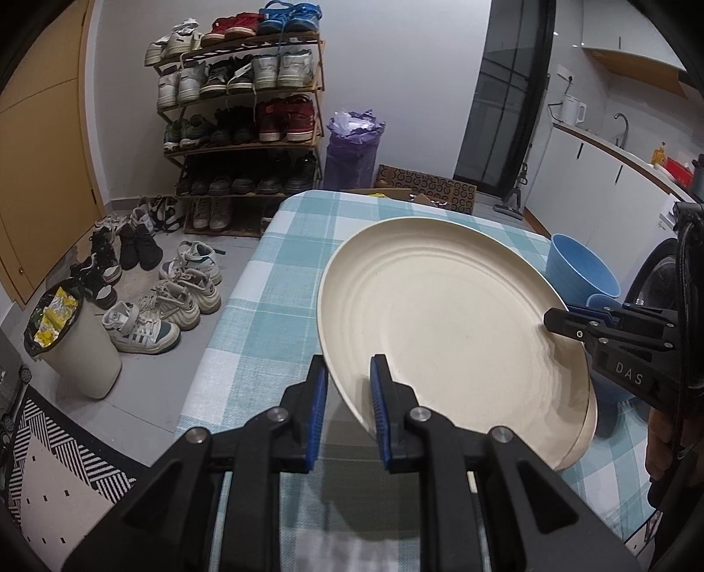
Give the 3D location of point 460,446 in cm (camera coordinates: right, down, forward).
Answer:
(3.0, 4.2, 6.1)

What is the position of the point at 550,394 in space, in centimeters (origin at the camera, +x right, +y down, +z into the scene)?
(13.6, 6.9, 13.6)

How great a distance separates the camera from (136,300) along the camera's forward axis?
0.782 meters

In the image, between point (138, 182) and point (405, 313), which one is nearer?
point (405, 313)

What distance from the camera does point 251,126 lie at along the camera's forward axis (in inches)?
32.55

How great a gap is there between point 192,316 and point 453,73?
53.97 inches

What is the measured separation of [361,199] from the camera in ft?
1.742

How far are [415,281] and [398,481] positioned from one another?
15.9 centimetres

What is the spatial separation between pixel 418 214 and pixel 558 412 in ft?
1.493

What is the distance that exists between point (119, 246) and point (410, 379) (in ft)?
4.648

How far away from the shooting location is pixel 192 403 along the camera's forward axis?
198mm

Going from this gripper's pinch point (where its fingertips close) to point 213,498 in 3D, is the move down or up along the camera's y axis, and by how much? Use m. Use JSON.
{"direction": "down", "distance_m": 0.023}

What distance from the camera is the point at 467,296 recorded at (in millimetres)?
182

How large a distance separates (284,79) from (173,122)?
54.1cm

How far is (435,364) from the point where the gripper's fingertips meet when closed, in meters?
0.053

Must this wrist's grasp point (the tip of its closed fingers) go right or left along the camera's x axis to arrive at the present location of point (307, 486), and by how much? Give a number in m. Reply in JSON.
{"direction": "left", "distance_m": 0.032}

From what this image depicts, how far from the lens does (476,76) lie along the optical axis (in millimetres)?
794

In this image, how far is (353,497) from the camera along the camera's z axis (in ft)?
0.537

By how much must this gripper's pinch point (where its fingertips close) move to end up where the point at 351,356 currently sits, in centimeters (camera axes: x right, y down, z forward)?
(0.1, -0.2, 0.4)

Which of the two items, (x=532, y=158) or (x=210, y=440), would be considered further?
(x=532, y=158)

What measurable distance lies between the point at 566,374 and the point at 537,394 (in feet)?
0.108

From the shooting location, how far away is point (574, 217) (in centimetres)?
123.5

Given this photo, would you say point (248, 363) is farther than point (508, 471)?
Yes

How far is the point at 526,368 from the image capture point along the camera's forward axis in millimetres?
153

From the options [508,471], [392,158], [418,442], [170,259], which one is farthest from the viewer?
[392,158]

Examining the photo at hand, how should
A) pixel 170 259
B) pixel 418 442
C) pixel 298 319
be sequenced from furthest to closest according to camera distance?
pixel 170 259 > pixel 298 319 > pixel 418 442

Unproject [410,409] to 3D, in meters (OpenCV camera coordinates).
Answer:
(0.020, 0.039, 0.082)
